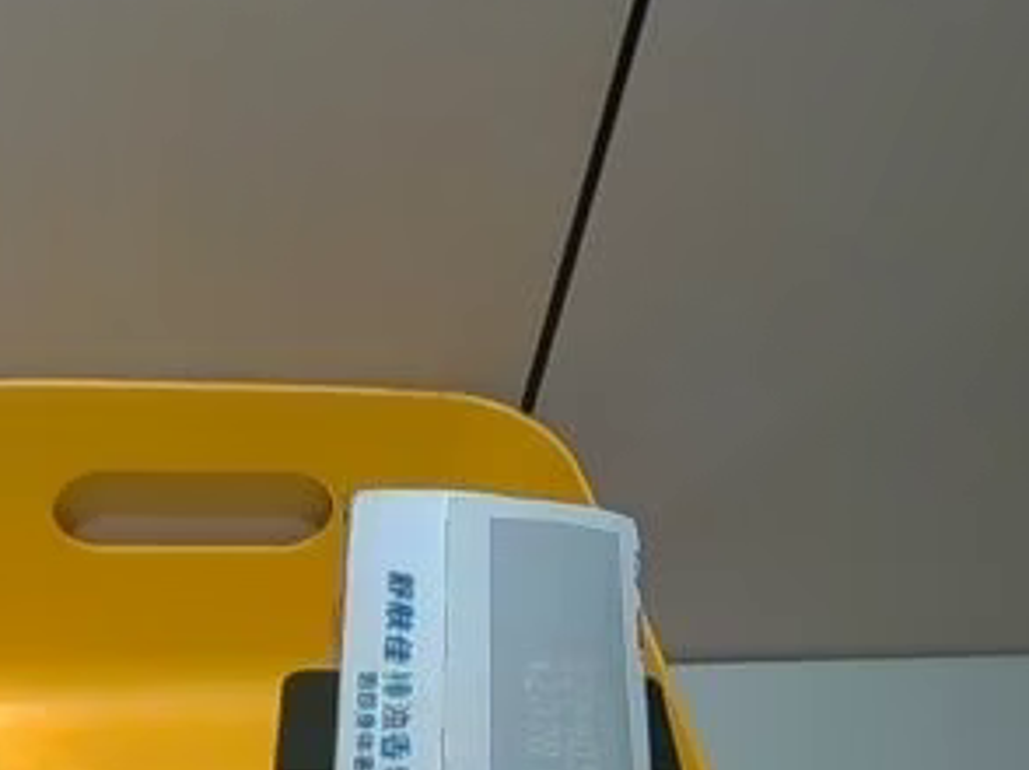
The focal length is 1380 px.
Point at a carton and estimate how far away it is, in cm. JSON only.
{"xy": [488, 624], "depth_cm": 15.0}
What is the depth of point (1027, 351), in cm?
41.5
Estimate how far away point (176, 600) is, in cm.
42.2
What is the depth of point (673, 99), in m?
0.340
